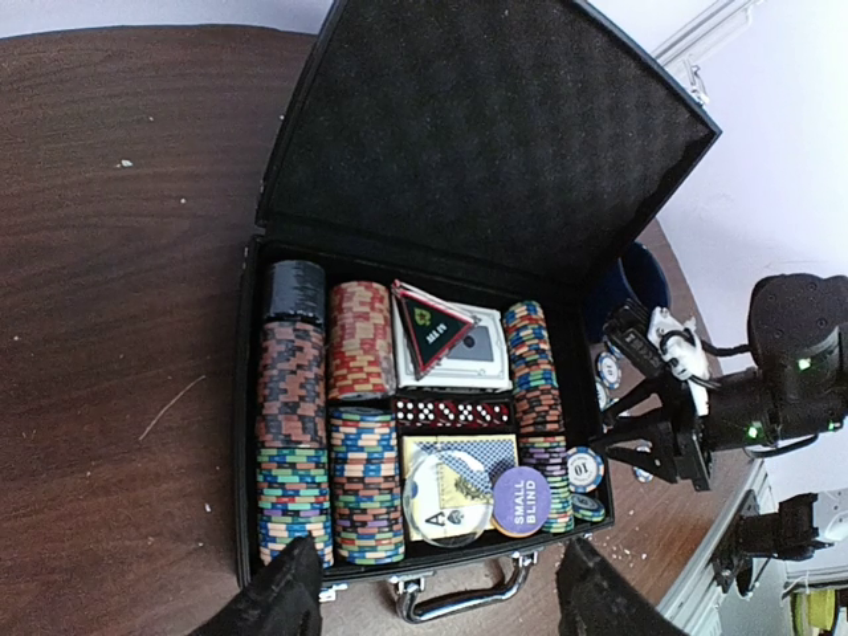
Query: Which way — left or right — should the gripper slide to line up with the silver handle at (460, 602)?
Result: right
Query: moving the poker chip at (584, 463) right: does that increase its distance from the gripper?
Result: Yes.
Query: Direction in the image for moving the poker chip to the silver handle? Answer up or down.
Result: down
Query: Would advancing the gripper 4.3 cm along its pointing direction leave the fingertips short of the point level with the silver handle?
Result: Yes.
